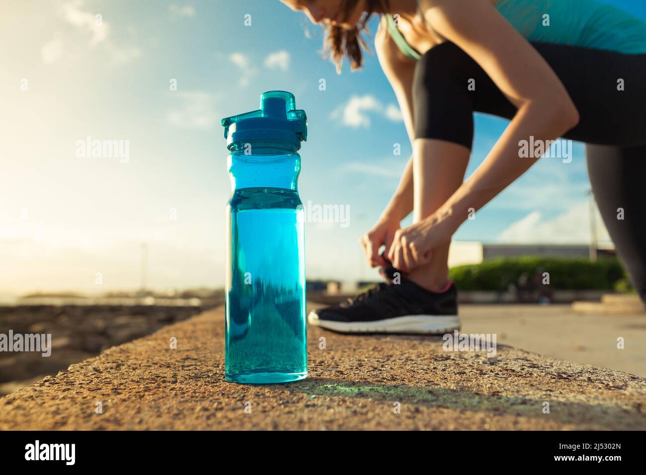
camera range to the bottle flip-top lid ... 58.6 centimeters.
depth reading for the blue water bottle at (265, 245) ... 59.0 centimeters.
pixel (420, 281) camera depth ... 81.5 centimeters.
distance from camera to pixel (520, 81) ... 70.8 centimeters.
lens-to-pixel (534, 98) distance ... 70.8 centimeters.
